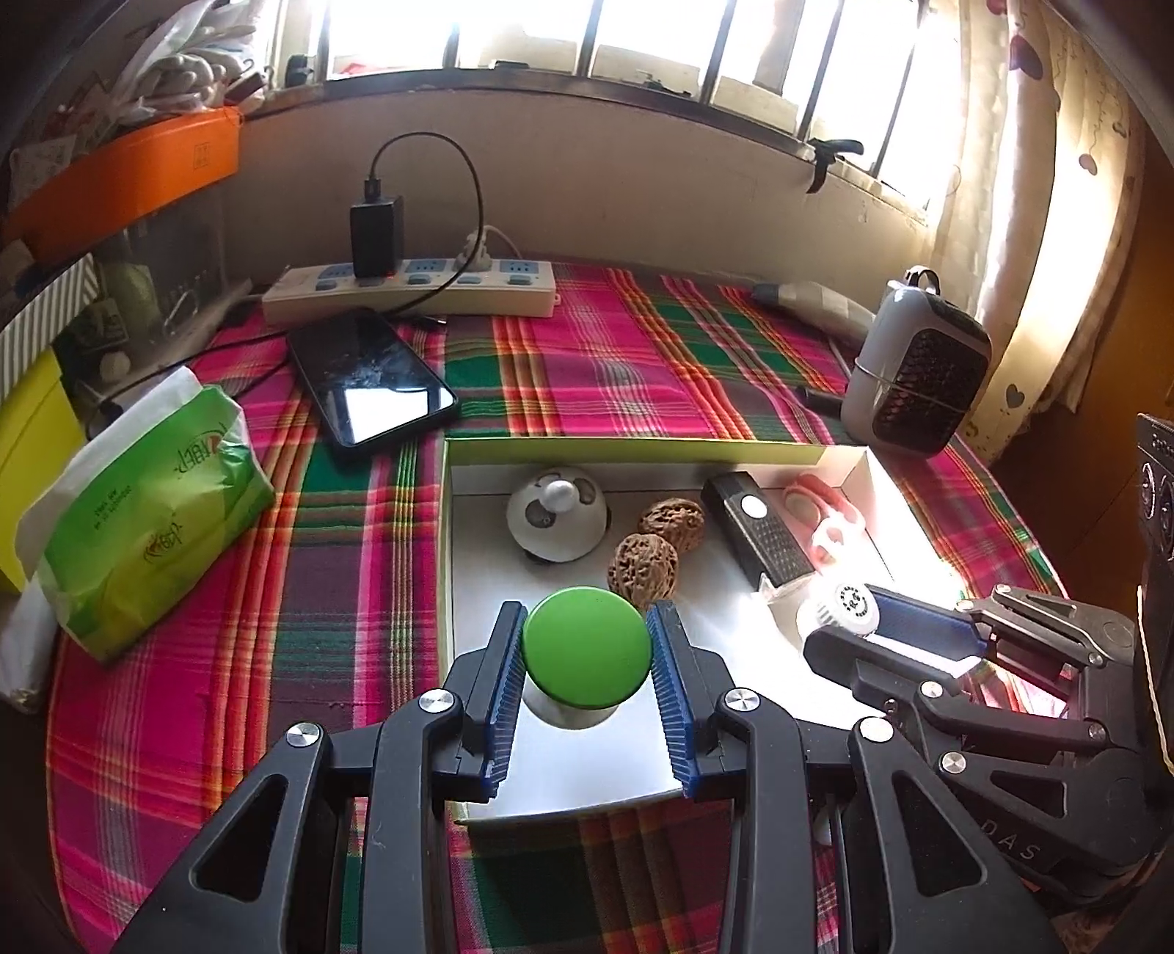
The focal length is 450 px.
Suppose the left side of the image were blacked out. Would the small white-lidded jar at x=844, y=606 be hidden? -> no
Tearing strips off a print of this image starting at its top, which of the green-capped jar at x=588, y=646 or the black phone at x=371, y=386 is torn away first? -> the black phone
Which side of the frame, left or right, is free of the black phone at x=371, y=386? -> right
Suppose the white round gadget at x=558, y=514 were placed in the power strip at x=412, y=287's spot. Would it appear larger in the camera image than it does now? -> no
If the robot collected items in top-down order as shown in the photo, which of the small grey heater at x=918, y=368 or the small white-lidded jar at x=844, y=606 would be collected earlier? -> the small grey heater
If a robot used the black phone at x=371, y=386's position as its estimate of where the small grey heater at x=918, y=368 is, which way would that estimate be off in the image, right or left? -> left
